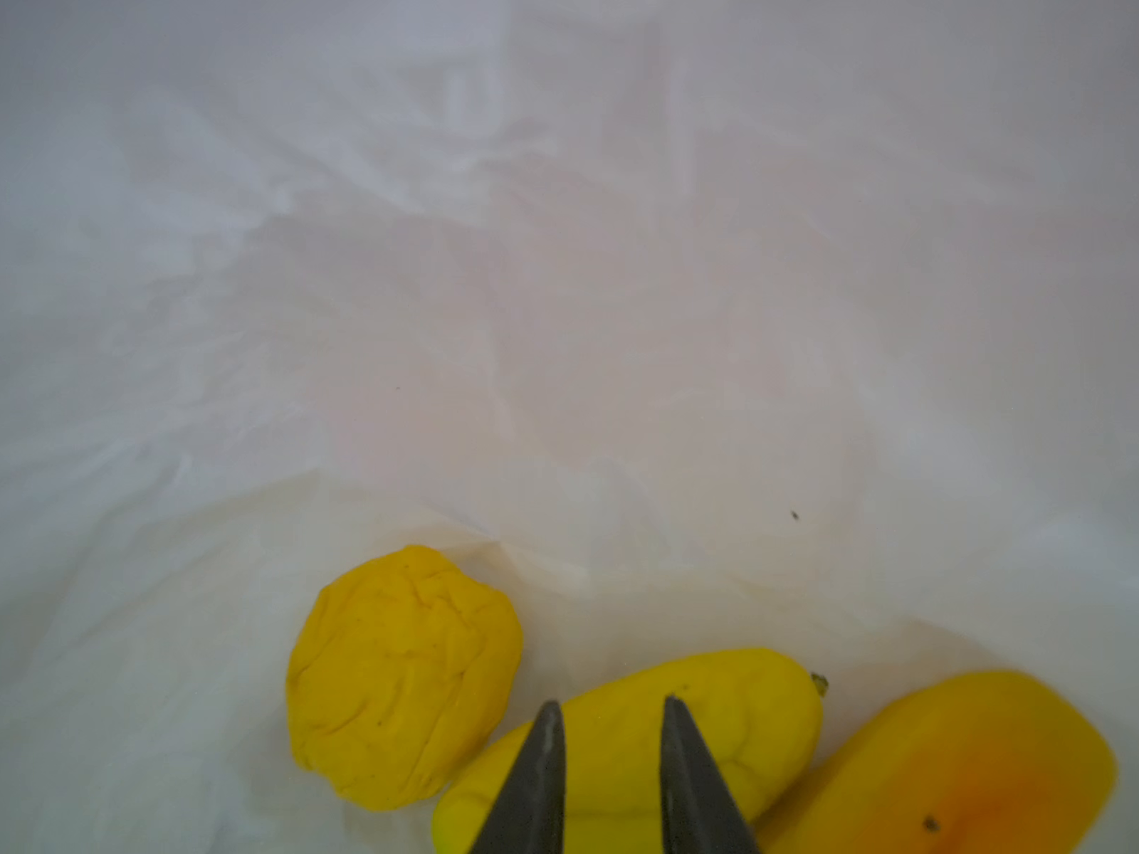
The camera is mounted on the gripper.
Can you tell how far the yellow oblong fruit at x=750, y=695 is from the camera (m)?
Around 0.159 m.
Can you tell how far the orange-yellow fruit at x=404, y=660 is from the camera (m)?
Around 0.140 m.
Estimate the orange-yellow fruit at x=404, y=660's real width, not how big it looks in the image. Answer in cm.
Roughly 6.7 cm.
